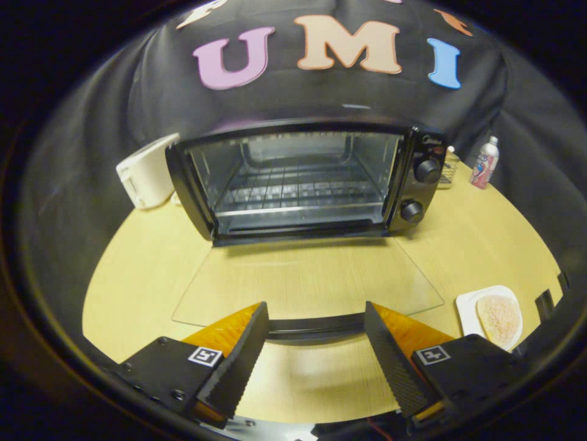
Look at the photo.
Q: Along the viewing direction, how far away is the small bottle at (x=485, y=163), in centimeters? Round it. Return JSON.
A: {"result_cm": 36}
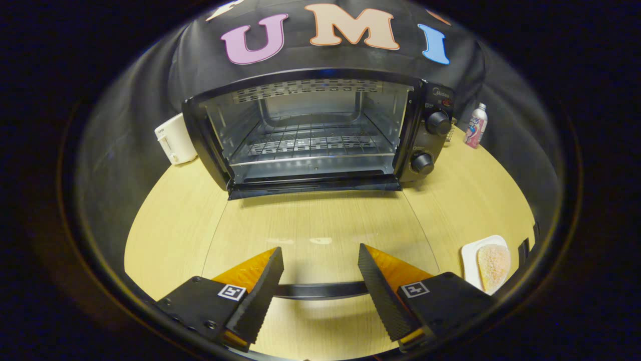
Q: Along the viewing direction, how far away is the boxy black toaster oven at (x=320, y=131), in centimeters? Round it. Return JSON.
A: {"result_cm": 34}
